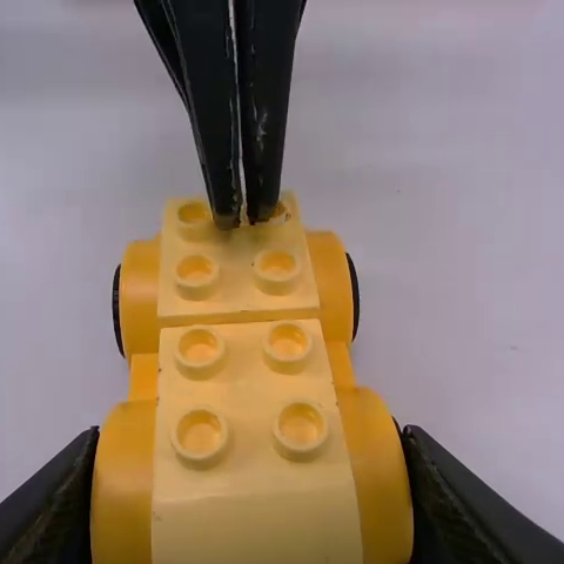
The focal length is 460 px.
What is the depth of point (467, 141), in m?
0.198
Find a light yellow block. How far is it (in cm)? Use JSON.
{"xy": [254, 484], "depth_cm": 7.6}
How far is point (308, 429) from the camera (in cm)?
8.2
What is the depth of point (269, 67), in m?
0.079
